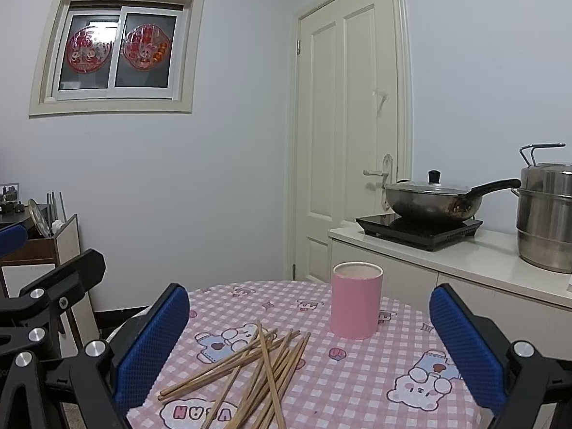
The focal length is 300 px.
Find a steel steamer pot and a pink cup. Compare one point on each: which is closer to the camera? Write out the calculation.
Steel steamer pot: at (558, 217), depth ≈ 47.6 cm
Pink cup: at (356, 282), depth ≈ 42.2 cm
Depths: 42.2 < 47.6
Answer: pink cup
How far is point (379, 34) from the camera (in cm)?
128.4
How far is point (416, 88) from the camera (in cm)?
115.6
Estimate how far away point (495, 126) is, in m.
0.889
